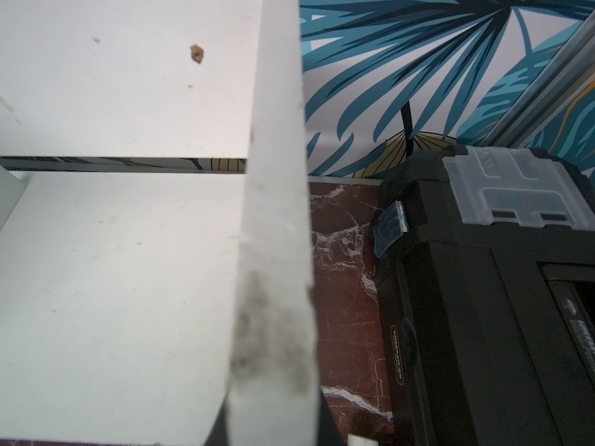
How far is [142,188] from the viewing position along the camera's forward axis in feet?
0.513

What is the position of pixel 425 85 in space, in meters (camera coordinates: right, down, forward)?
(0.183, -0.187, 0.378)

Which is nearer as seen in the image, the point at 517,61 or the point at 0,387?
the point at 0,387

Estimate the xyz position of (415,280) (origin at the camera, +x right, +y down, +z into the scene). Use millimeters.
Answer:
(126, 57, 282)

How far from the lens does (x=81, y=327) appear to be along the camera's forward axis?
12.3 centimetres

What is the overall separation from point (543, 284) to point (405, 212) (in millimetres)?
129

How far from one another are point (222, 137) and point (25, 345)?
5.62 inches

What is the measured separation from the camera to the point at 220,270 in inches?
5.40

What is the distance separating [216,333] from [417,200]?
0.829 ft

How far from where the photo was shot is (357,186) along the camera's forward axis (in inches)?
19.91

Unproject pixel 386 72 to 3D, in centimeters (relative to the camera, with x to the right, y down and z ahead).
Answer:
(12.4, -19.9, 36.4)

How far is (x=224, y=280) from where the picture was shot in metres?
0.135

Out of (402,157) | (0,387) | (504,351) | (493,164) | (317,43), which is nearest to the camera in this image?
(0,387)

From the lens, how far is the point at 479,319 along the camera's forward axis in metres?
0.223

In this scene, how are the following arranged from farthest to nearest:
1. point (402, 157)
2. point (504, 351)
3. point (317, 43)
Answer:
point (402, 157), point (317, 43), point (504, 351)

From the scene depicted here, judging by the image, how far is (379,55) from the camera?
34.5 cm

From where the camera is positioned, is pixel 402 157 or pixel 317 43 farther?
pixel 402 157

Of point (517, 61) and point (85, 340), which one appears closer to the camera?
point (85, 340)

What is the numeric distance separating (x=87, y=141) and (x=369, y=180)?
0.480 metres

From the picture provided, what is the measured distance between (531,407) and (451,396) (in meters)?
0.048

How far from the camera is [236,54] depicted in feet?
0.303

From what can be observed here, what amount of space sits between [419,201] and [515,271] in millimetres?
99

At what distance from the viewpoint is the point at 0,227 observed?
5.73 inches
